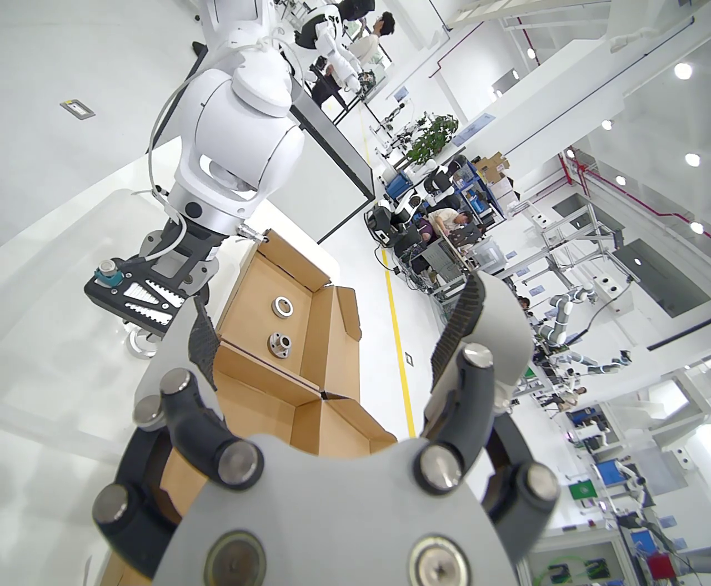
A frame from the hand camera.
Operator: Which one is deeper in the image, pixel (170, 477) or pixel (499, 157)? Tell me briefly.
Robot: pixel (499, 157)
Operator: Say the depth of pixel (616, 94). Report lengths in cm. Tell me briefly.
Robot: 364 centimetres from the camera.
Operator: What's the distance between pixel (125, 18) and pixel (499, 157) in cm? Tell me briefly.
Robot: Close to 512 centimetres.
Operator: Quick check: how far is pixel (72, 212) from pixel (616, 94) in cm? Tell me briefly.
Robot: 628 centimetres or so.
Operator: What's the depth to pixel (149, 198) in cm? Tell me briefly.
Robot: Maybe 50 centimetres.
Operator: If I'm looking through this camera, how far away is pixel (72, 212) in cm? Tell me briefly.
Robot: Looks like 38 centimetres.
